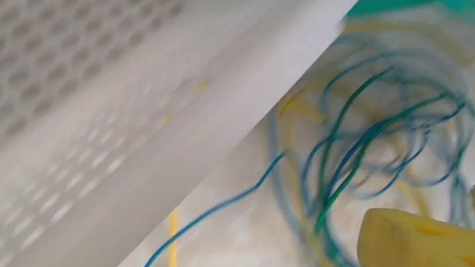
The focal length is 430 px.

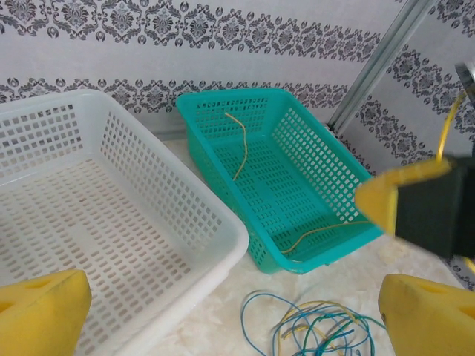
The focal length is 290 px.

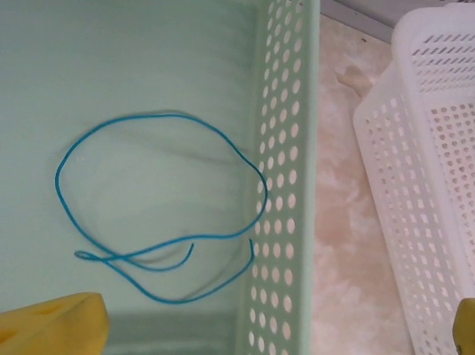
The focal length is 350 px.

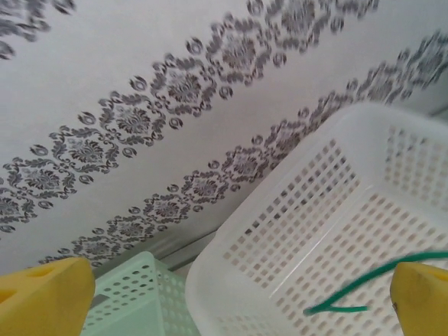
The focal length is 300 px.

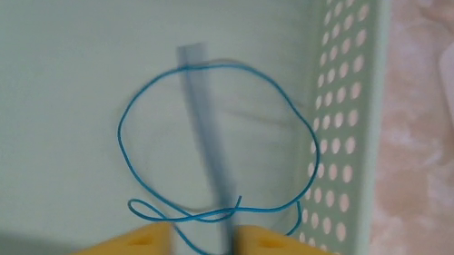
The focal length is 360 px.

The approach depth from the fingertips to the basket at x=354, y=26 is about 135 mm.
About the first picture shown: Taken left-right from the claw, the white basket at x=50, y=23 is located 66 mm left.
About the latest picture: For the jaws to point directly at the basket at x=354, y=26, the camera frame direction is up.
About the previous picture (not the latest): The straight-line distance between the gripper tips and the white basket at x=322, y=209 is 257 mm.
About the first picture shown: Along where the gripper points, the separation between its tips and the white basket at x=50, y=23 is 143 mm.
